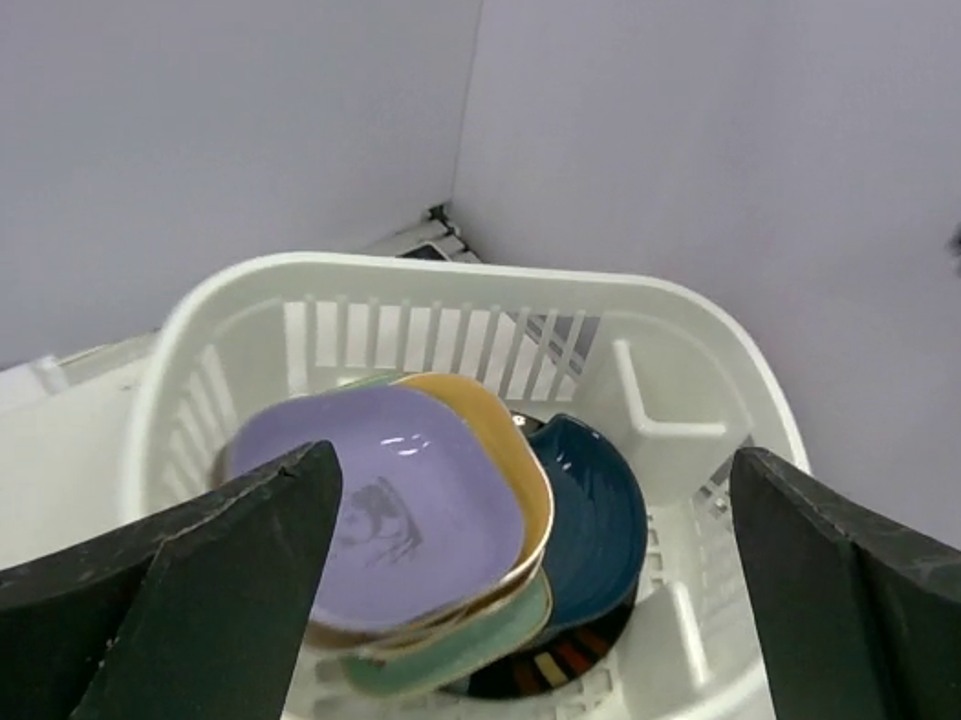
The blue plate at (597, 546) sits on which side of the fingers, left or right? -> right
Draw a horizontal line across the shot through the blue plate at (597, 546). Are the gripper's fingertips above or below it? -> above
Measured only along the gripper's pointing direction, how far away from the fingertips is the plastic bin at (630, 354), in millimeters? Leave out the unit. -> 302
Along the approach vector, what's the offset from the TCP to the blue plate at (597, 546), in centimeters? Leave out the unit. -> 14.9
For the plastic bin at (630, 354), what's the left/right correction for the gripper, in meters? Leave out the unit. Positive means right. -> 0.062
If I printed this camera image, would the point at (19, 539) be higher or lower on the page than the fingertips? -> lower
